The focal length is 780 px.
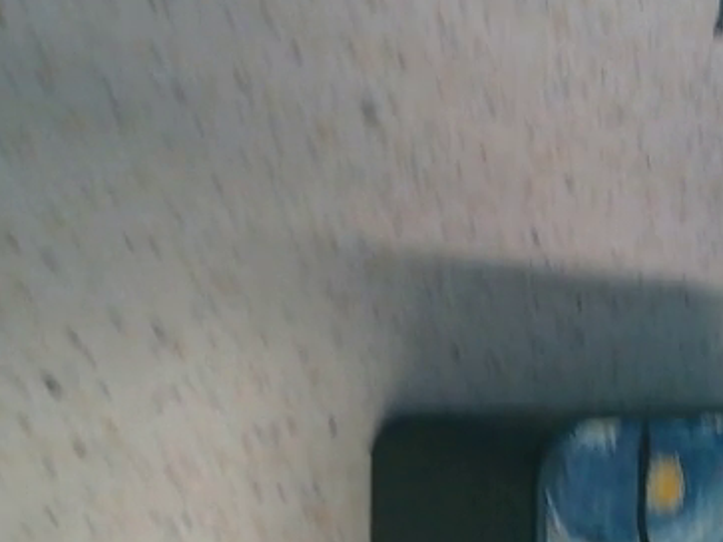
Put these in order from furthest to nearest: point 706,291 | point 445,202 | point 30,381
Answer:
point 706,291 → point 445,202 → point 30,381

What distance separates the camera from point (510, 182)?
0.259 metres

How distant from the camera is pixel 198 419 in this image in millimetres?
200

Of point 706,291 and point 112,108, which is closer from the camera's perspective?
point 112,108

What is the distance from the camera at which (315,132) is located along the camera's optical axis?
225 mm

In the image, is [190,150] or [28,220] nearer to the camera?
[28,220]

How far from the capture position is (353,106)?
0.232 meters

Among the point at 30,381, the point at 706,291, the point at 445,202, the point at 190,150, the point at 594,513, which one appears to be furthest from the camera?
the point at 706,291

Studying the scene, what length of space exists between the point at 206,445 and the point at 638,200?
18.5 centimetres

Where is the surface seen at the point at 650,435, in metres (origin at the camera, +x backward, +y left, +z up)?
(-0.172, -0.067, -0.038)

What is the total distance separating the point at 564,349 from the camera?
26.3 cm

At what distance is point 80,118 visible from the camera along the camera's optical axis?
0.639 feet

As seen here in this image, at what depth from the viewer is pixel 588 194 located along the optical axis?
276 millimetres

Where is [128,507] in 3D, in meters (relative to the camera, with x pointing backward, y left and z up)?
(-0.189, 0.056, -0.057)

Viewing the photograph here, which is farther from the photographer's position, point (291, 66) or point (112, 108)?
point (291, 66)

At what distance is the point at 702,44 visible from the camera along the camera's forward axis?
1.045 ft

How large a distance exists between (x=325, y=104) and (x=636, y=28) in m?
0.144

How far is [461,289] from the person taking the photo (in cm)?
24.4

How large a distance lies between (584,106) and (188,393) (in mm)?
174

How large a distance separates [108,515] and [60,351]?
0.132 ft

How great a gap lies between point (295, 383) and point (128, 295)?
49 millimetres

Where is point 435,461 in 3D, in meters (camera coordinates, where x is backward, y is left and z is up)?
(-0.192, -0.019, -0.048)

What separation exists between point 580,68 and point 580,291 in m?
0.082
